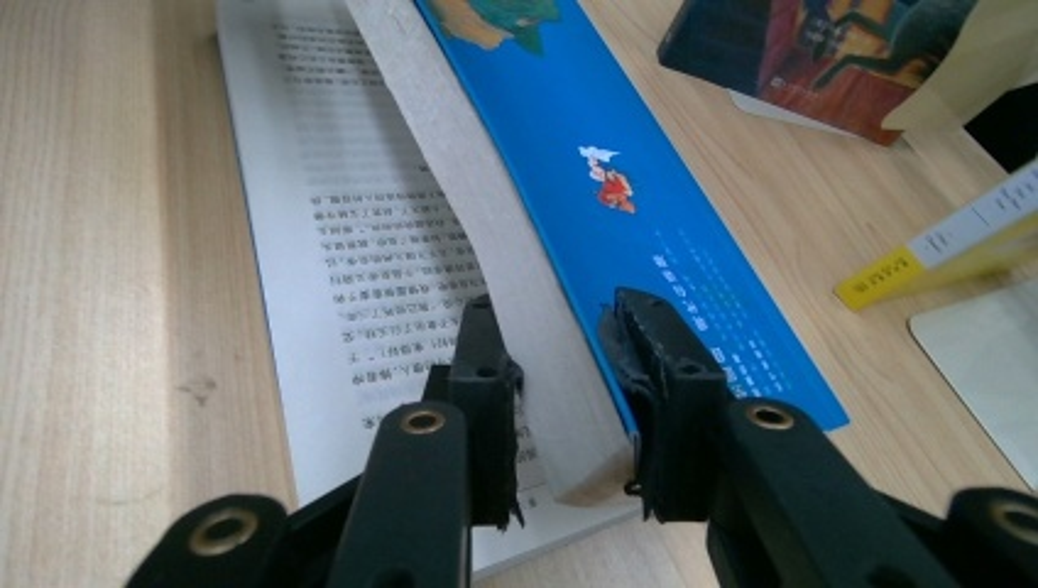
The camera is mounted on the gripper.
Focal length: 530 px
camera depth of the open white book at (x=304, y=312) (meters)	0.168
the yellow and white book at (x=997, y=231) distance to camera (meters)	0.196
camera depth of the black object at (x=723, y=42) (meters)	0.304
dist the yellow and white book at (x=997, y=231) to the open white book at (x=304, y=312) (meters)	0.250
